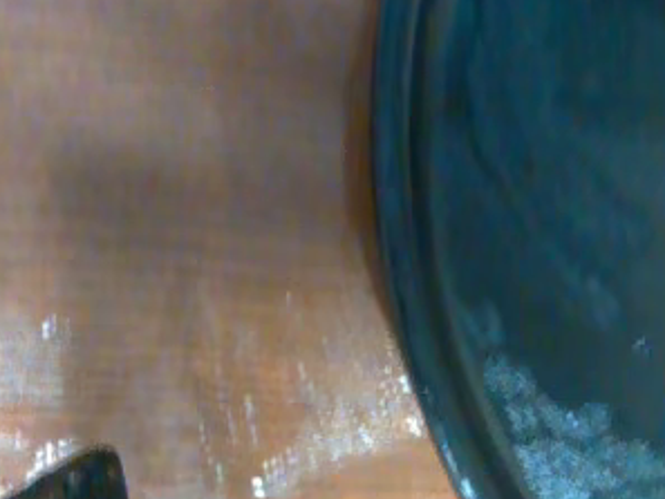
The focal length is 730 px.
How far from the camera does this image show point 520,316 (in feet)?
0.584

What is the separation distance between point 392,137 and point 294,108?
0.025 meters

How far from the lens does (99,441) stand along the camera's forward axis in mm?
166

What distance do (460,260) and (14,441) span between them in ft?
0.350

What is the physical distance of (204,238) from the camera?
17.4 centimetres

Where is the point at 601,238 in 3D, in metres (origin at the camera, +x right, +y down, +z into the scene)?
(0.070, -0.003, 0.183)

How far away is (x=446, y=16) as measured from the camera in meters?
0.182

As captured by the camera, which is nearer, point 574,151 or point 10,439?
point 10,439

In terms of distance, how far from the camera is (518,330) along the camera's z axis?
0.582 feet

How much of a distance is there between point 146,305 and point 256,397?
0.032 m

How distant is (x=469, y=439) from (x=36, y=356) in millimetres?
98

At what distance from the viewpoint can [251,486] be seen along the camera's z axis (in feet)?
0.555

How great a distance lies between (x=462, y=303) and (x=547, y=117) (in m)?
0.054

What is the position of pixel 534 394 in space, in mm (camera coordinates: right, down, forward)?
(50, 36, 176)

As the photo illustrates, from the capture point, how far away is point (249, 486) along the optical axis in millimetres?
169

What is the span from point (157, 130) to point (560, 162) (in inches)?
3.94

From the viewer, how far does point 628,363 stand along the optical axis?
0.593 ft

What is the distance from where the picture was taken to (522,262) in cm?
17.9

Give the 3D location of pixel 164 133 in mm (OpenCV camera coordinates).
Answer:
(-38, -27, 175)
